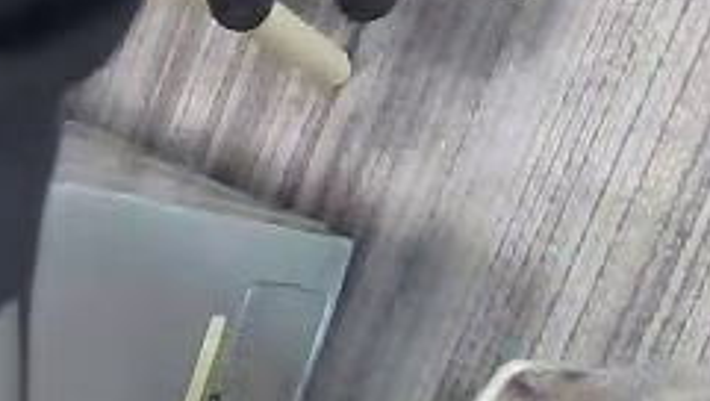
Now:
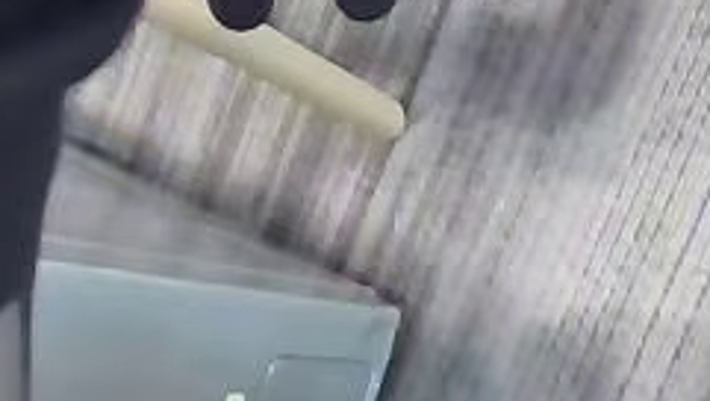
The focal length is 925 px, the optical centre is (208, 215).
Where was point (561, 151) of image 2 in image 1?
[497, 95]
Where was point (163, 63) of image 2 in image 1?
hidden
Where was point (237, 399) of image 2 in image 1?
[219, 321]
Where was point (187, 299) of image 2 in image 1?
[185, 222]
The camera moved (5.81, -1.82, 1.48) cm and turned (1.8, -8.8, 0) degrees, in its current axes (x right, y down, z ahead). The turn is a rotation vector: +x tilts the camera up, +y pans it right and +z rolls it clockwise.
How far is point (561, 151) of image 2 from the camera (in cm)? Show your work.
Same point in image 1: (497, 95)
Lens distortion: small
Without the rotation = (497, 95) rotated by (-1.8, 8.8, 0) degrees = (661, 118)
Shift in x = 661 − 561 = 100 px
Pixels from centre = 661 − 208 = 453 px
Depth = (focal length × move right − pixels from centre × move ahead) ÷ shift = (925 × 5.81 − 453 × 1.48) ÷ 100 = (5374.25 − 670.44) ÷ 100 = 4703.81 ÷ 100 = 47.0 cm
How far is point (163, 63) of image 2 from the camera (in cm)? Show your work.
Same point in image 1: hidden, so can't triangulate
Depth ≈ 66.6 cm
